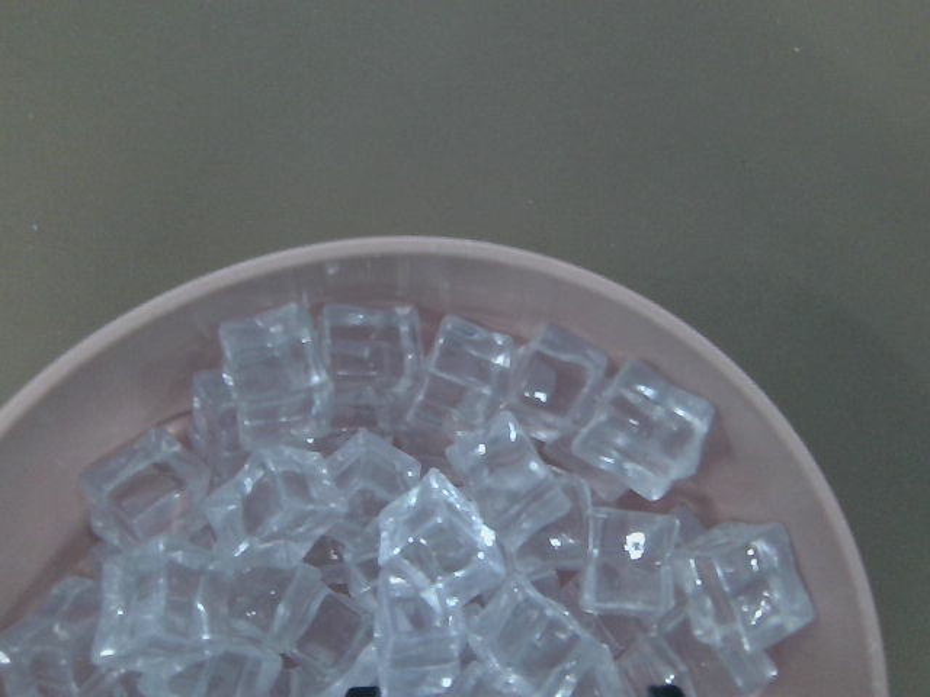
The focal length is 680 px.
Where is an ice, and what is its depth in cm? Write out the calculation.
Position in the image: (644, 434)
Edge pixels: (599, 402), (697, 462)
Size in pixels = √((697 - 599)² + (462 - 402)²) = 115 px
True size ≈ 2.7 cm
Distance = focal length · true size / size in pixels = 680 · 2.7 / 115 = 16.0 cm
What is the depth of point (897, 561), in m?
0.253
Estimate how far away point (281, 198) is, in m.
0.226
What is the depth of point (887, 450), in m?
0.255
